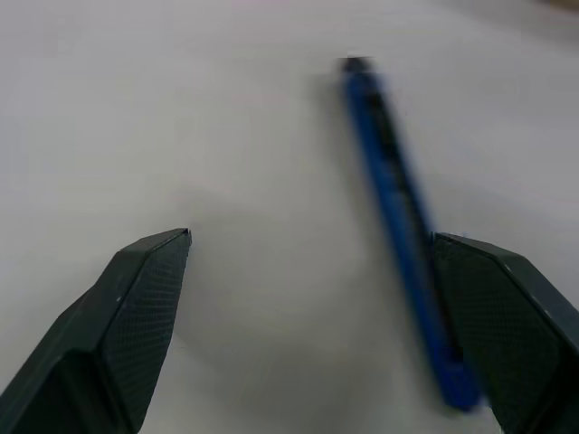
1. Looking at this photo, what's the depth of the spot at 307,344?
about 9.5 centimetres
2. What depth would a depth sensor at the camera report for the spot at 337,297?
about 10.2 centimetres
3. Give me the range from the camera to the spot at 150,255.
about 7.5 centimetres
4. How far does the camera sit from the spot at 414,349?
about 9.8 centimetres
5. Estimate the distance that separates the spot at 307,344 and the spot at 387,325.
about 2.4 centimetres
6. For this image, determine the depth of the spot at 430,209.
about 11.2 centimetres
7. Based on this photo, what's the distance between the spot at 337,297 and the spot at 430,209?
about 4.1 centimetres
